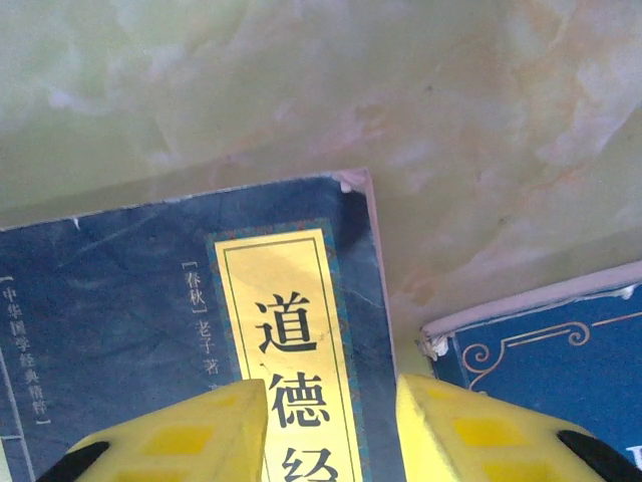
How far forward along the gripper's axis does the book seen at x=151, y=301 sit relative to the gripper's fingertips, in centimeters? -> About 2.5 centimeters.
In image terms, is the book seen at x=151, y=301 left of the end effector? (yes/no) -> Yes.
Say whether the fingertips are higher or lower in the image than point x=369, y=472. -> Higher.
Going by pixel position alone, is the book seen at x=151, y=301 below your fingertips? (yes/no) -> No.
